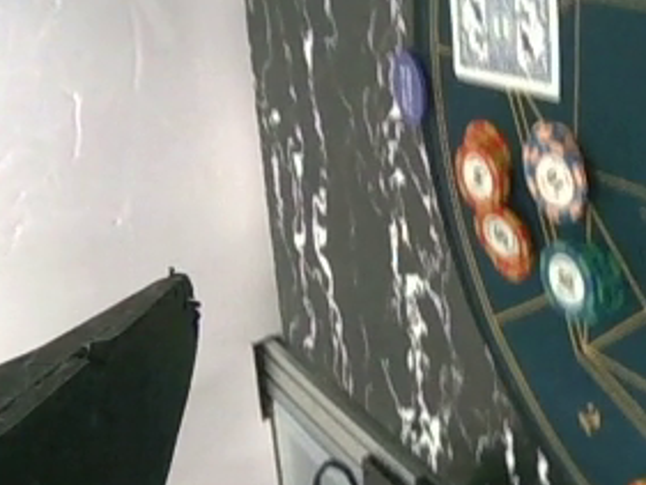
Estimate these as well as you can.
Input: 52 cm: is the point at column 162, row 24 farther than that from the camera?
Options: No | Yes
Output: Yes
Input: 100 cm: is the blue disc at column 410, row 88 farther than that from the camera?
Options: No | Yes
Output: No
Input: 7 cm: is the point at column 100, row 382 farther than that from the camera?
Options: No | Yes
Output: Yes
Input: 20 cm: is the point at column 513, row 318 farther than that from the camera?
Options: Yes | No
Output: Yes
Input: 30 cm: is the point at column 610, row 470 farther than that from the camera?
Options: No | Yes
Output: Yes
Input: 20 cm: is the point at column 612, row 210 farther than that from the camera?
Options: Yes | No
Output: Yes
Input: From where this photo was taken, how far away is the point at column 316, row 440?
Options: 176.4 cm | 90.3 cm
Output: 90.3 cm
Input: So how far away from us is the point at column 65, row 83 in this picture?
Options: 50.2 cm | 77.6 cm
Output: 77.6 cm
